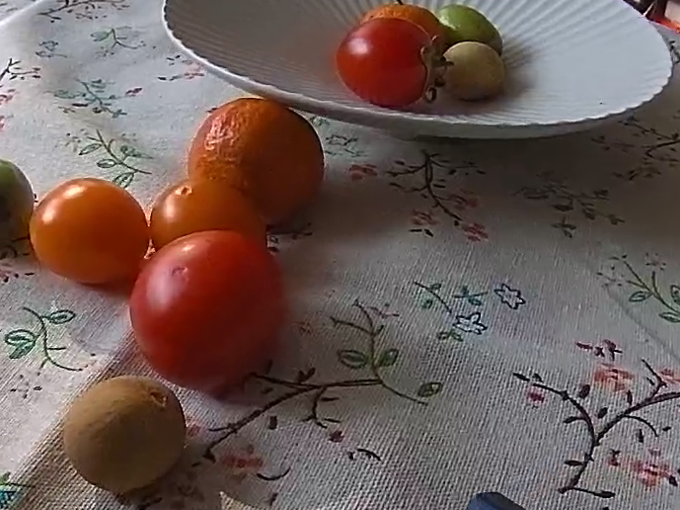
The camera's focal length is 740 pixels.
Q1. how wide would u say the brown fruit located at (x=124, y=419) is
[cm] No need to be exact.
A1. Approximately 3 cm

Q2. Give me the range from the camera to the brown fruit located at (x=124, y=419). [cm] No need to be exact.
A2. Approximately 16 cm

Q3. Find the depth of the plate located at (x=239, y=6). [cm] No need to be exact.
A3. Approximately 30 cm

